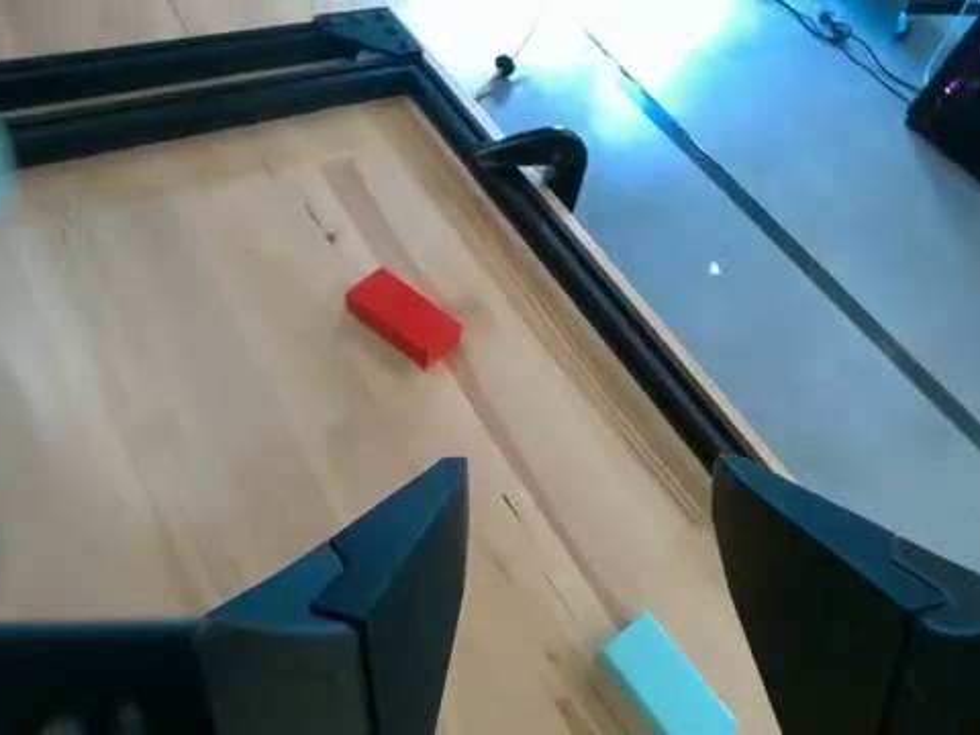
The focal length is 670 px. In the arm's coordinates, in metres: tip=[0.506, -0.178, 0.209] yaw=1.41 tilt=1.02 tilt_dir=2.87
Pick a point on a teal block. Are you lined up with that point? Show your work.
Teal block: pixel (656, 674)
Spot straight below the gripper: (464, 718)
Error right in the picture ≈ 0.082 m
Error up in the picture ≈ 0.018 m
Picture right, in the arm's axes = (cos(yaw), sin(yaw)) = (cos(1.41), sin(1.41)) = (0.160, 0.987)
Picture up, in the arm's axes = (-sin(yaw), cos(yaw)) = (-0.987, 0.160)
Move = error right × picture right + error up × picture up = 0.082 × (0.160, 0.987) + 0.018 × (-0.987, 0.160) = (-0.005, 0.084) m
Target = tip + move = (0.506, -0.178) + (-0.005, 0.084) = (0.501, -0.094) m
Length of the move = √((-0.005)² + 0.084²) = 0.084 m
Lined up (within 0.02 m)? 0.084 ≥ 0.02, so no
